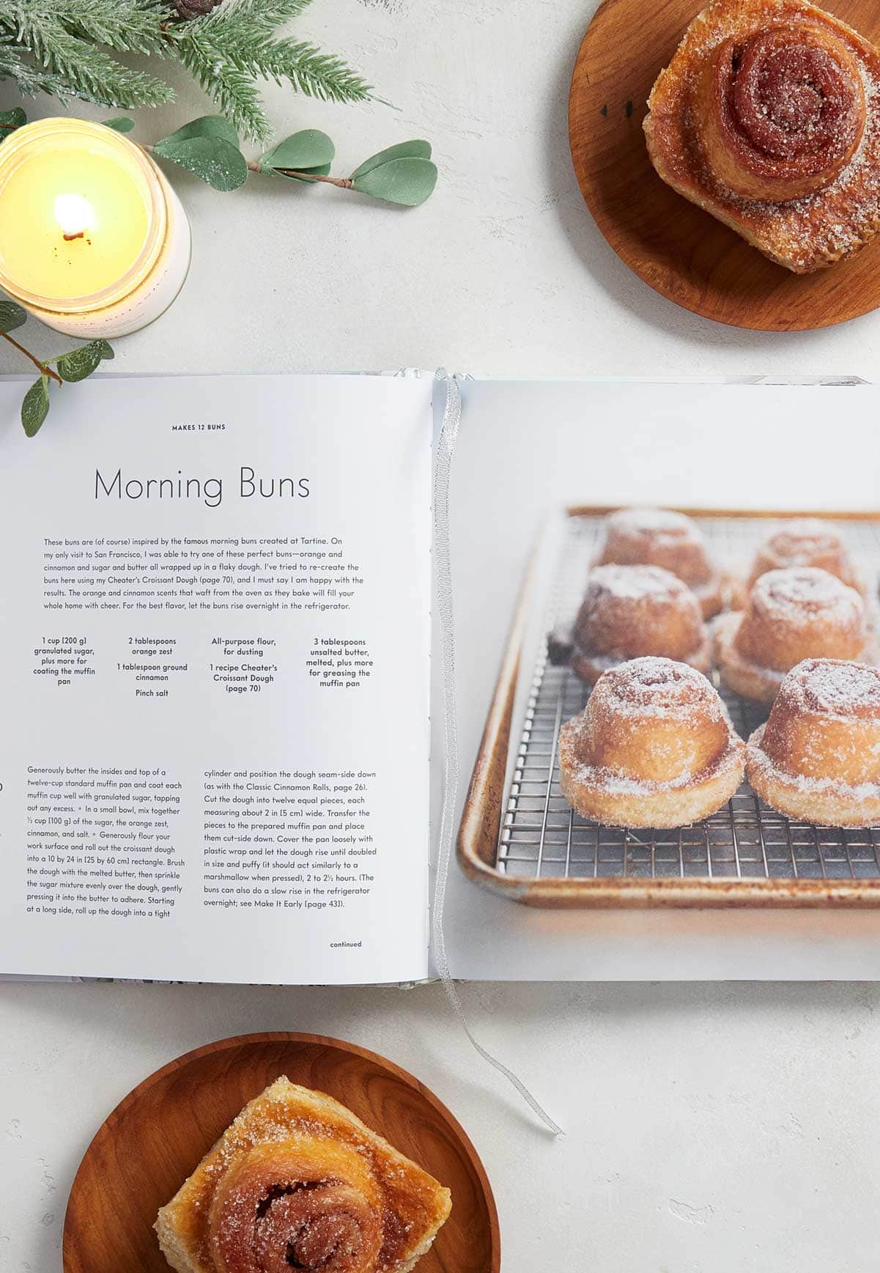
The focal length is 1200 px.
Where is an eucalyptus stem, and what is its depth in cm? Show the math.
Pixel: (286, 171)
Edge pixels: (138, 143), (352, 183)
Size in the image = √((352 − 138)² + (183 − 143)²) = 218 px
Real size ≈ 9.3 cm
Depth = focal length × real size / size in the image = 1200 × 9.3 / 218 = 51.2 cm
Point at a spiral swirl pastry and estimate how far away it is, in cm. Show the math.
Pixel: (779, 111)
Edge pixels: (731, 190), (831, 28)
Size in the image = √((831 − 731)² + (190 − 28)²) = 190 px
Real size ≈ 7.4 cm
Depth = focal length × real size / size in the image = 1200 × 7.4 / 190 = 46.7 cm
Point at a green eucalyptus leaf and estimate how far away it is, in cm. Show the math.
Pixel: (206, 159)
Edge pixels: (157, 141), (246, 174)
Size in the image = √((246 − 157)² + (174 − 141)²) = 95 px
Real size ≈ 3.9 cm
Depth = focal length × real size / size in the image = 1200 × 3.9 / 95 = 49.3 cm
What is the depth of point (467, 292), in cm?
51.8
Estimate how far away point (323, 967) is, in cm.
48.0
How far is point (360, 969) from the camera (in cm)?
48.0
